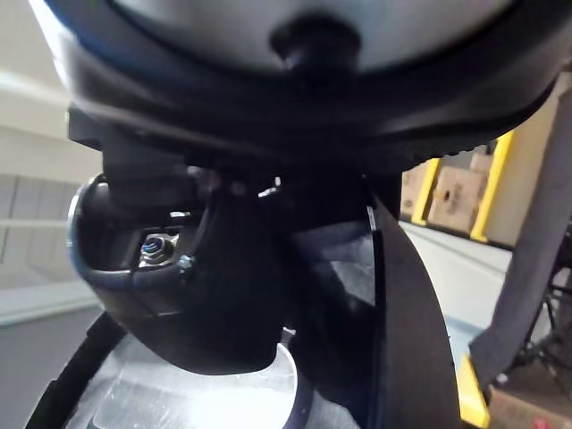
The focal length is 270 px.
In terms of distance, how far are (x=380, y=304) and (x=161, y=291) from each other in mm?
49

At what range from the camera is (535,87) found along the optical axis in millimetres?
55

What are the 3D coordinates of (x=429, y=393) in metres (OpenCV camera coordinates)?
(0.029, 0.036, 0.056)

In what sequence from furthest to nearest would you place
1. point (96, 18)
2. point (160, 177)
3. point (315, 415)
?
point (315, 415), point (160, 177), point (96, 18)

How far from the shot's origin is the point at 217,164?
6.0 cm

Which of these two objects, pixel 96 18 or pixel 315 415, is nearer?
pixel 96 18

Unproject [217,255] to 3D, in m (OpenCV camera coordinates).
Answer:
(-0.017, 0.008, 0.062)

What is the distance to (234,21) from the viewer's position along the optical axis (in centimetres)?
4.1

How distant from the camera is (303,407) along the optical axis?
0.080 m

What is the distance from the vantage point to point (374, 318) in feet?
0.212

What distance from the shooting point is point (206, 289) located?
0.205 feet

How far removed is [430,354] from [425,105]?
0.055m

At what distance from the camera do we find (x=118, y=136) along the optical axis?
47mm

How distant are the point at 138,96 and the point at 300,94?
0.089 feet

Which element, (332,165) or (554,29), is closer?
(554,29)

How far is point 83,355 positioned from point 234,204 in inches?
5.20

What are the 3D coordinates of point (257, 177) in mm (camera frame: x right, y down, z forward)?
(-8, -10, 67)

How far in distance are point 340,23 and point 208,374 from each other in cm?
8.3

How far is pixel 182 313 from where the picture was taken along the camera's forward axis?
60mm

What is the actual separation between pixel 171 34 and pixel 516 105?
0.068m

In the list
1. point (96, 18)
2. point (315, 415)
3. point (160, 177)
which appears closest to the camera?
point (96, 18)

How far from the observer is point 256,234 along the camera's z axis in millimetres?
71

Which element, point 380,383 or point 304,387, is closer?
point 380,383
